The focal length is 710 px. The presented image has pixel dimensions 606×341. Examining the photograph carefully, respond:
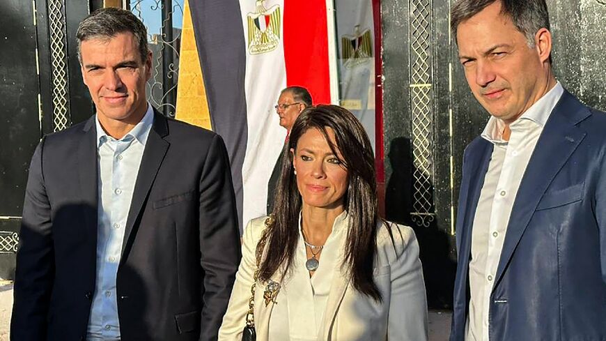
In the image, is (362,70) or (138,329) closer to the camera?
(138,329)

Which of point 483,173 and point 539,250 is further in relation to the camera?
point 483,173

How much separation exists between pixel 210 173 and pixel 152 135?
0.89 ft

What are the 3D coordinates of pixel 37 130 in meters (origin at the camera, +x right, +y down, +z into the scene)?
(-2.70, -0.40, 7.24)

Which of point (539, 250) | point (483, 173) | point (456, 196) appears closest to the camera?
point (539, 250)

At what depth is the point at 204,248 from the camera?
2740 mm

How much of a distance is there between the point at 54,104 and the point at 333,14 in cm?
305

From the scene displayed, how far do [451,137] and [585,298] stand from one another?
4.13 m

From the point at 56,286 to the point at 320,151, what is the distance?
114cm

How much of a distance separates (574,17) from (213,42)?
3107mm

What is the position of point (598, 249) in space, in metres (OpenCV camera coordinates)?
(0.84, 0.23, 2.01)

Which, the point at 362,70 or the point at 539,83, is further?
the point at 362,70

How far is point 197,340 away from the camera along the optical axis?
2.76m

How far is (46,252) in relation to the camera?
2.77m

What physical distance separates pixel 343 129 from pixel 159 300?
37.1 inches

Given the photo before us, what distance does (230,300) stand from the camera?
8.67ft

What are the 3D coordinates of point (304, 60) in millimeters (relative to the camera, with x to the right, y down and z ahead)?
(9, -962, 6207)

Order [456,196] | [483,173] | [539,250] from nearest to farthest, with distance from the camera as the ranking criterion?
1. [539,250]
2. [483,173]
3. [456,196]

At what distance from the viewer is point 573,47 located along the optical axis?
19.0 ft

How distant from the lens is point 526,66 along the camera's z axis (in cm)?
220

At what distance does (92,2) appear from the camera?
7125mm

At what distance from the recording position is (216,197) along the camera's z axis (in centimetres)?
275

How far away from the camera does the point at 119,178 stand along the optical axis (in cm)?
272
